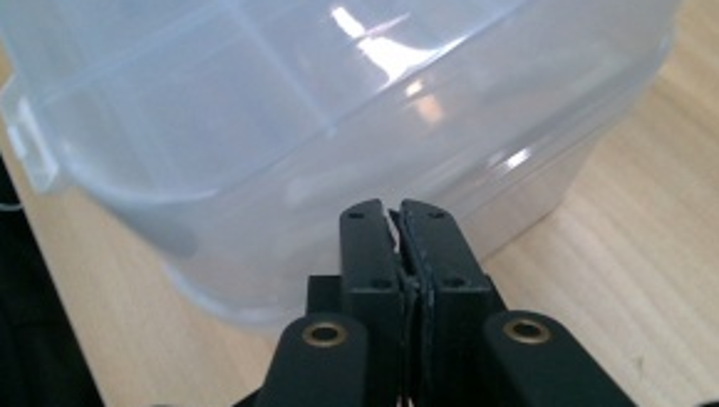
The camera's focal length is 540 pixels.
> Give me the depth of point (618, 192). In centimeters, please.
27.8 cm
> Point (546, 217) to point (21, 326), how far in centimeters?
29.3 cm
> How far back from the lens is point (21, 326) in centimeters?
29.5 cm
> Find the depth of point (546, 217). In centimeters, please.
27.7 cm
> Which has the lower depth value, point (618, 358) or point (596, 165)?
point (618, 358)
